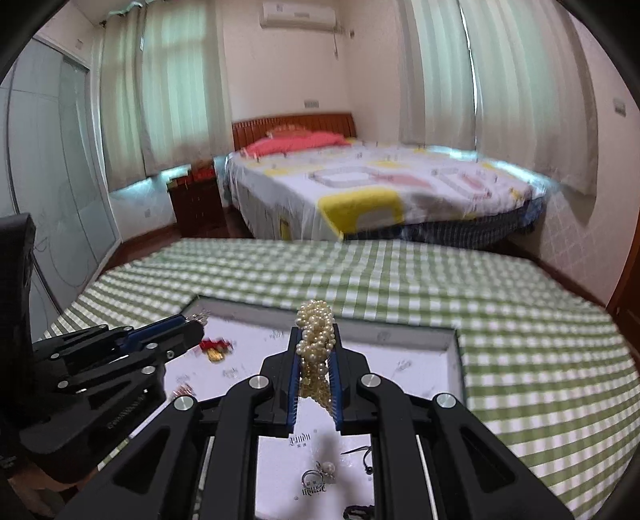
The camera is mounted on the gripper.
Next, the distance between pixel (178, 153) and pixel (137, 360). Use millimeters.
2456 mm.
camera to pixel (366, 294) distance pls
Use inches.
13.1 in.
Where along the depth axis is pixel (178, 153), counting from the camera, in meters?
1.872 m.
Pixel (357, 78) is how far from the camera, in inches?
80.2 in.
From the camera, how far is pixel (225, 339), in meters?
0.283 m.
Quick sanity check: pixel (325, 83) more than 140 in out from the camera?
No.
